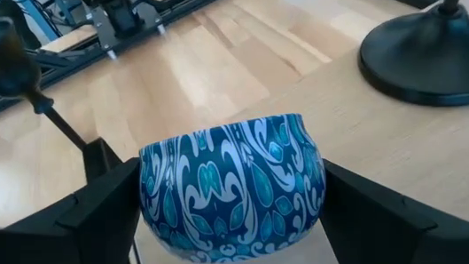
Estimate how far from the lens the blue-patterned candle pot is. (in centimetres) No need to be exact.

8

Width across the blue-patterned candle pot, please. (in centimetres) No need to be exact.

4

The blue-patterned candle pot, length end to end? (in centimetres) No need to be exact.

6

